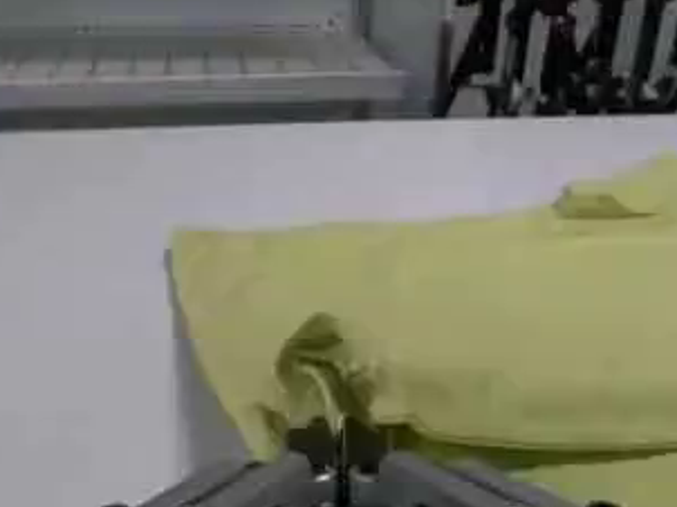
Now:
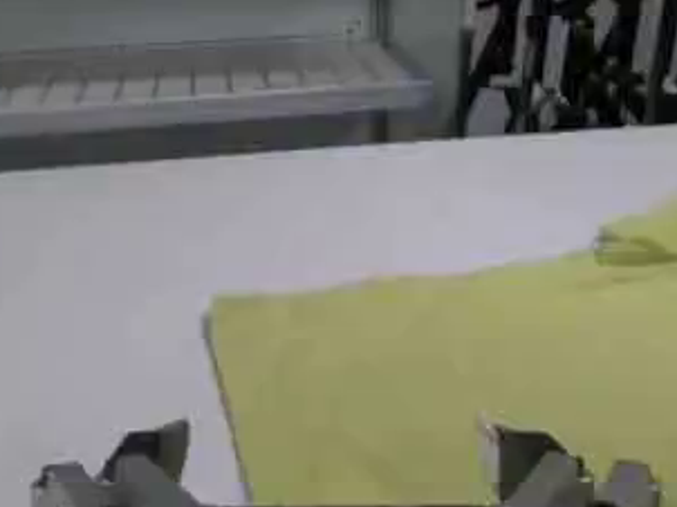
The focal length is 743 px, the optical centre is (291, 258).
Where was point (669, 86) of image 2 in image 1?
[648, 90]
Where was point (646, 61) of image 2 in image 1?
[627, 63]
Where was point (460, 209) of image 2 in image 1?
[429, 183]
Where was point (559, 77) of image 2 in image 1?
[539, 75]
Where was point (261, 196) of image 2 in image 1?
[225, 164]
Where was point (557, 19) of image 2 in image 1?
[538, 15]
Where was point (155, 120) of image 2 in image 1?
[128, 100]
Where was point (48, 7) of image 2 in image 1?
out of view
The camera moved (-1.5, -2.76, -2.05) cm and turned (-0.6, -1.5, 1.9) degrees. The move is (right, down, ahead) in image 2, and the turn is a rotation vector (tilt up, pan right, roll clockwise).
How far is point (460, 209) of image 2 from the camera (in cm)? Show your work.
Same point in image 1: (429, 183)
Lens distortion: small
Without the rotation = (429, 183) rotated by (0.6, 1.5, -1.9) degrees = (447, 170)
Shift in y = 170 − 209 = -39 px
Pixels from centre = 170 − 258 = -88 px
Depth = (focal length × move down − pixels from centre × move ahead) / shift = (743 × (-2.76) − (-88) × (-2.05)) / (-39) = (-2050.68 − 180.4) / (-39) = -2231.08 / (-39) = 57.2 cm
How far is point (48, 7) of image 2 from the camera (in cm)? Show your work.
Same point in image 1: out of view, so can't triangulate
Depth ≈ 137.1 cm
